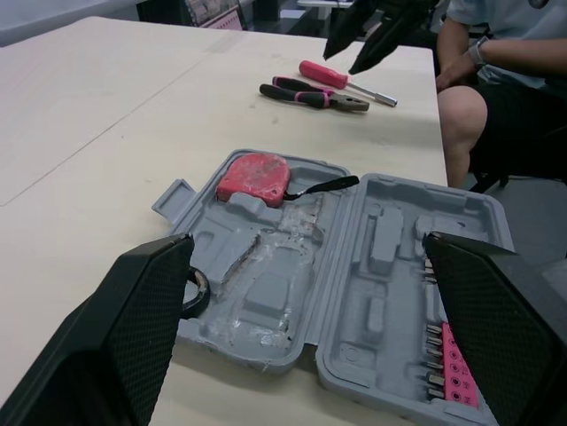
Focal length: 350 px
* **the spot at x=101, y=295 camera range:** 64 mm
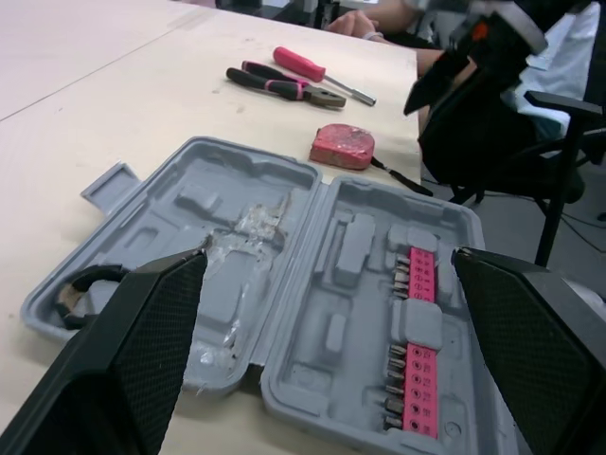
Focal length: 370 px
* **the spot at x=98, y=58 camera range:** 467 mm
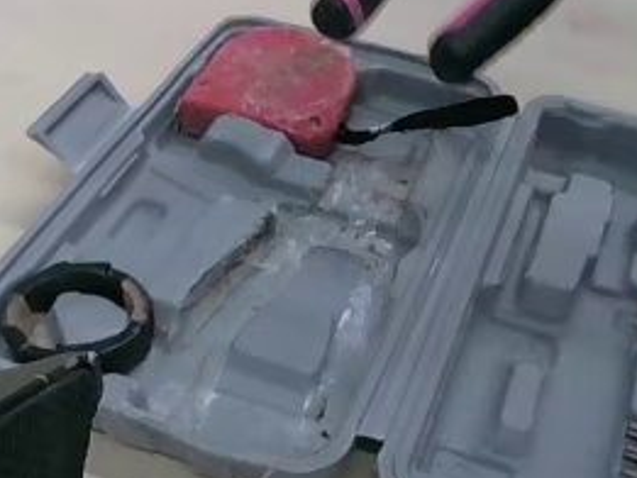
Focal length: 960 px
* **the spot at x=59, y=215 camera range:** 308 mm
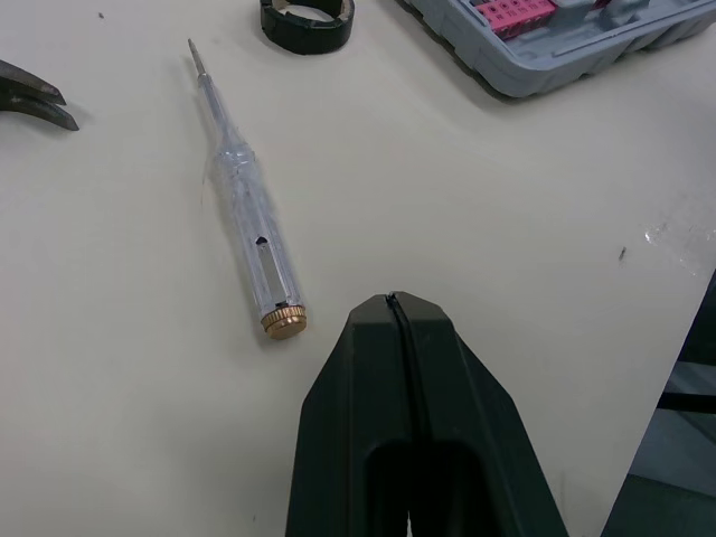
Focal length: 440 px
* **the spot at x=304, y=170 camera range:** 162 mm
